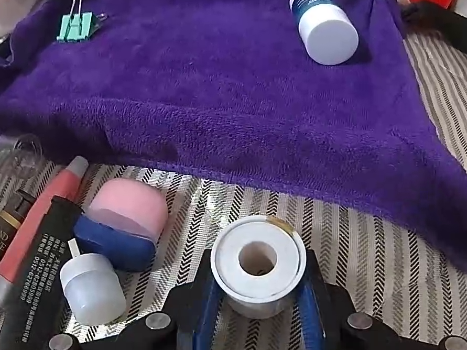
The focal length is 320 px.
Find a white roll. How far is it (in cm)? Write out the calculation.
Position in the image: (259, 255)
Edges: (220, 288), (301, 240)
Size in pixels = √((301 - 220)² + (288 - 240)²) = 94 px
Physical size ≈ 2.9 cm
Depth = focal length · physical size / size in pixels = 320 · 2.9 / 94 = 9.9 cm
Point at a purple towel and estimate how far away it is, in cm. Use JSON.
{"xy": [198, 76], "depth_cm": 19.7}
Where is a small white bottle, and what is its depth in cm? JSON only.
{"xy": [329, 35], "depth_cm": 18.6}
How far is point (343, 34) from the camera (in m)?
0.185
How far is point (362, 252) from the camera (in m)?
0.126
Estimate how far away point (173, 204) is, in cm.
14.3
